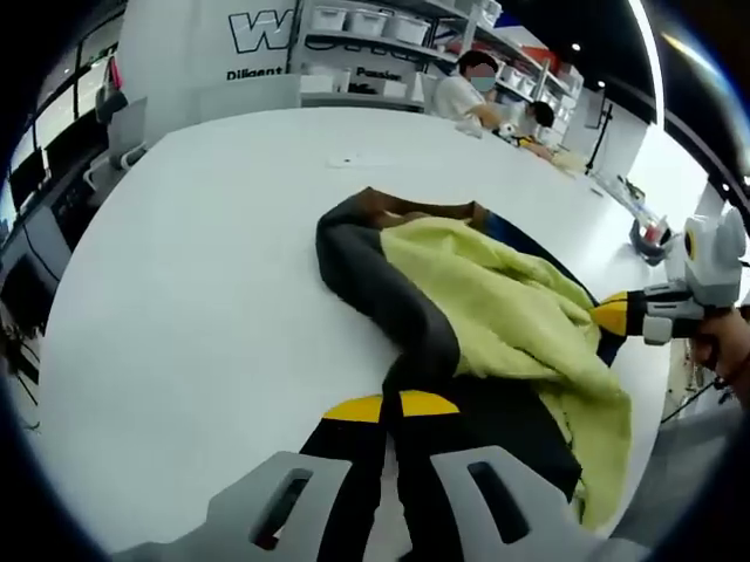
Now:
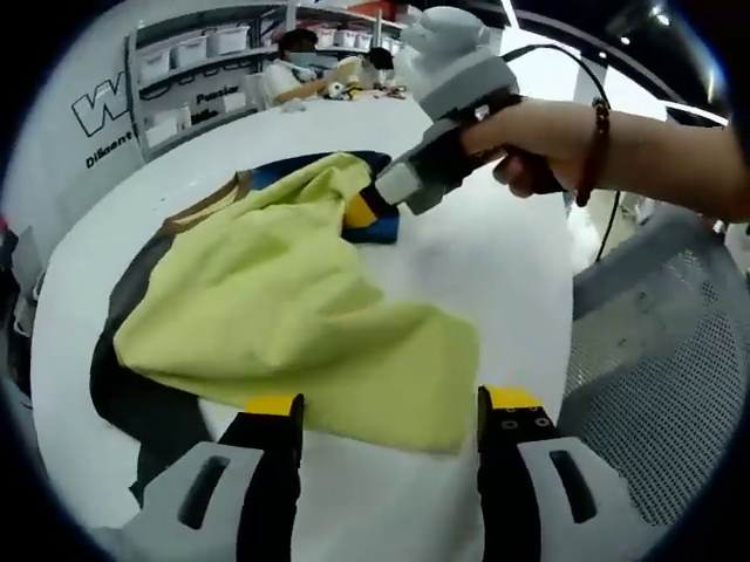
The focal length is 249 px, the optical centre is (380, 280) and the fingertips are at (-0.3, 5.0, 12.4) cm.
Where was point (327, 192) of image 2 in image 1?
[574, 295]
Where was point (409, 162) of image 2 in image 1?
[673, 321]
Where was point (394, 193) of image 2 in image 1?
[652, 333]
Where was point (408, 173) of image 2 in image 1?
[669, 328]
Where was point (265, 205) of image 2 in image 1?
[528, 276]
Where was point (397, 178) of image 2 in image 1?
[659, 326]
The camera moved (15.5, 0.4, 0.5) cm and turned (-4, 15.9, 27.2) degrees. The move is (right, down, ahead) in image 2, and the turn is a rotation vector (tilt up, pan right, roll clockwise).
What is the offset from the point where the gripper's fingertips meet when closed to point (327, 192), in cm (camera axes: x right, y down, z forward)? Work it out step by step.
Same point in image 1: (574, 295)
Lens distortion: too large to triangulate
Estimated depth ~ 23.9 cm
Right of the camera ~ -5.4 cm
Down from the camera ~ -9.0 cm
Offset = (right, down, depth) - fingertips = (-5.4, -9.0, 23.9) - (-0.3, 5.0, 12.4) = (-5.1, -14.0, 11.5) cm
Between the fingers? no
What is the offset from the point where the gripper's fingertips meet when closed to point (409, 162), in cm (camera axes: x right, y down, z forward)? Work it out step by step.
Same point in image 1: (673, 321)
Lens distortion: too large to triangulate
Estimated depth ~ 15.0 cm
Right of the camera ~ 1.9 cm
Down from the camera ~ -7.8 cm
Offset = (right, down, depth) - fingertips = (1.9, -7.8, 15.0) - (-0.3, 5.0, 12.4) = (2.2, -12.8, 2.6) cm
Between the fingers? no
